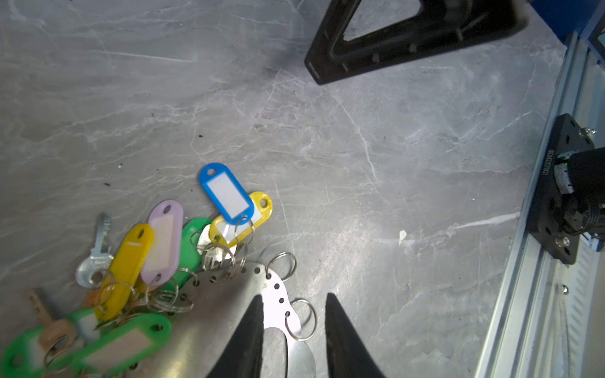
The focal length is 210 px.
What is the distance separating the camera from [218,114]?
0.539 ft

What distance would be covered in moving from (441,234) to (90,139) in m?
0.294

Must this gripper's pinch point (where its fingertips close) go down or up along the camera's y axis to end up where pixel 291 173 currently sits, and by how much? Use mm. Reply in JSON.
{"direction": "up", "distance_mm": 60}

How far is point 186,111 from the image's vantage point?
6.20 inches

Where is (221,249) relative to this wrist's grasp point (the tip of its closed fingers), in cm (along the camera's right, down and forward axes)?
(-5.0, -0.9, 5.3)

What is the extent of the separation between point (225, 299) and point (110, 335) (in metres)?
0.058

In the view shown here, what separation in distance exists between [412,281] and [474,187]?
0.424 ft

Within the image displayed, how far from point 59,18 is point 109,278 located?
0.168 meters

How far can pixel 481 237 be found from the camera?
0.730 ft

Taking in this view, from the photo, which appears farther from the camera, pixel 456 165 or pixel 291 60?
pixel 456 165

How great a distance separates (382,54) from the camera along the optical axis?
0.093 metres

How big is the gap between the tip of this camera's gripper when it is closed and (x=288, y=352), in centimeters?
8.0

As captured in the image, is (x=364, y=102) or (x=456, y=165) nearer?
(x=364, y=102)

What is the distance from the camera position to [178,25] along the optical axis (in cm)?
16.8

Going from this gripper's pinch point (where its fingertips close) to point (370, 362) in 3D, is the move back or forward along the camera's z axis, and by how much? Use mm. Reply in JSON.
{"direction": "back", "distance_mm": 34}

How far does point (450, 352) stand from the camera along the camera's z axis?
0.186m

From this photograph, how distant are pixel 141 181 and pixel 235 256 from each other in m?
0.078

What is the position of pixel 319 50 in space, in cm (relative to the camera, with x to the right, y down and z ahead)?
(1.2, -6.1, 10.3)

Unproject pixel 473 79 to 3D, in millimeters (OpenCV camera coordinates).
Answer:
(228, -126, 269)

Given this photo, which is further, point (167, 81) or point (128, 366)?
point (167, 81)

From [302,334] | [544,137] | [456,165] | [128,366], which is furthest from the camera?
[544,137]

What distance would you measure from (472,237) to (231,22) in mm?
302

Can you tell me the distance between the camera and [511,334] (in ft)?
0.694

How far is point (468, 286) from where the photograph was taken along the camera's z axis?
205 mm

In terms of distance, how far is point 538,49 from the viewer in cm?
33.2

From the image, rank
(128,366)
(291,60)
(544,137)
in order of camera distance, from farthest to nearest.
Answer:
(544,137) → (291,60) → (128,366)

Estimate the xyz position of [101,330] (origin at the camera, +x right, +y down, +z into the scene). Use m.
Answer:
(-0.105, 0.074, 0.115)
